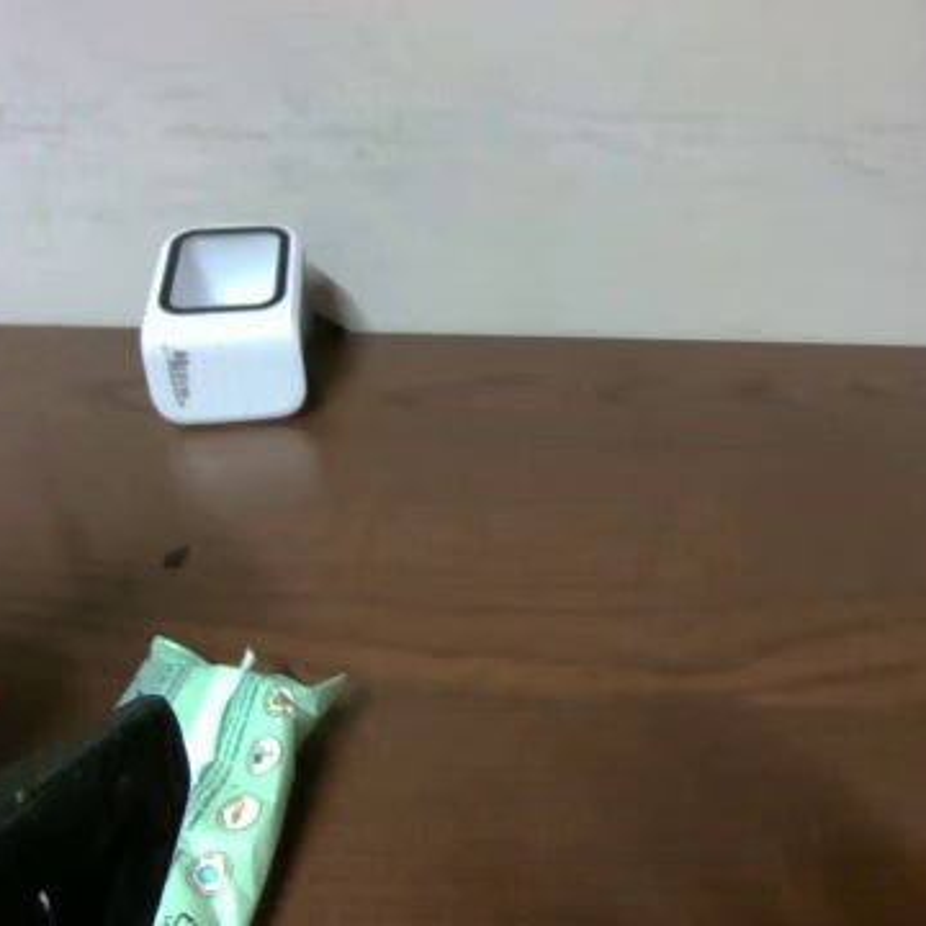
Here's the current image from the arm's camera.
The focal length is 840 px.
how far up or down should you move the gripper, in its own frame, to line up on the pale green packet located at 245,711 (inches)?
It's 4.4 in down.

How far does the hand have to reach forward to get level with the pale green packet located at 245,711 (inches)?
About 5.3 in, forward only.

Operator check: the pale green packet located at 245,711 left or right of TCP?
Should be left.

